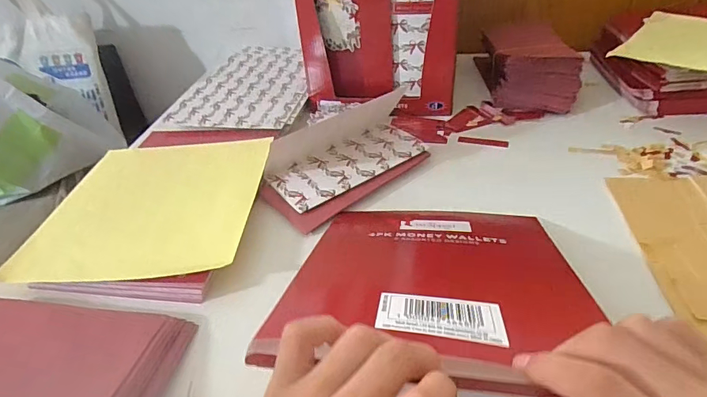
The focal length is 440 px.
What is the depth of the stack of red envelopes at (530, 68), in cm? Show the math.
Opposite edges: (476, 63), (583, 63)
True size ≈ 15.1 cm
Apparent size = 583 - 476 = 107 px
Distance from the camera = focal length × true size / apparent size = 440 × 15.1 / 107 = 62.1 cm
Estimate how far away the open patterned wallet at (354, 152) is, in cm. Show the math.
Opposite edges: (260, 198), (409, 134)
True size ≈ 18.3 cm
Apparent size = √((409 - 260)² + (198 - 134)²) = 162 px
Distance from the camera = focal length × true size / apparent size = 440 × 18.3 / 162 = 49.7 cm
